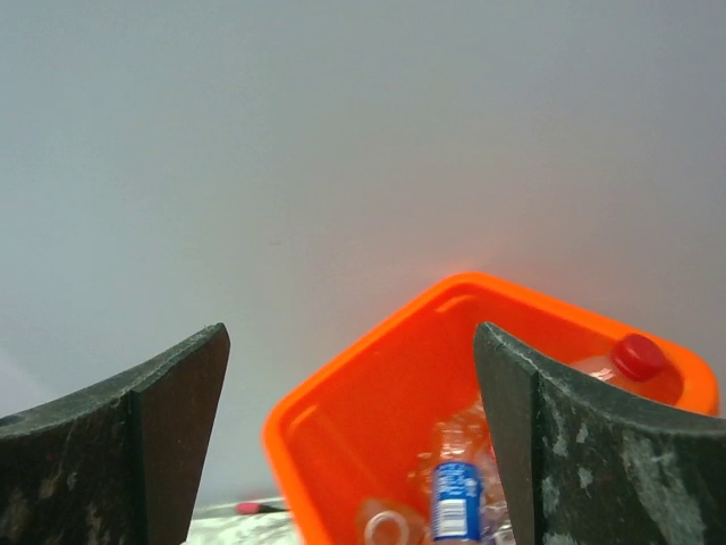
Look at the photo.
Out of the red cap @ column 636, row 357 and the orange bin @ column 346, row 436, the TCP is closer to the red cap.
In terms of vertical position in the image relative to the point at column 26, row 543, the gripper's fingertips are further up.
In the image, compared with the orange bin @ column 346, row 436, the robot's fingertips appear higher.
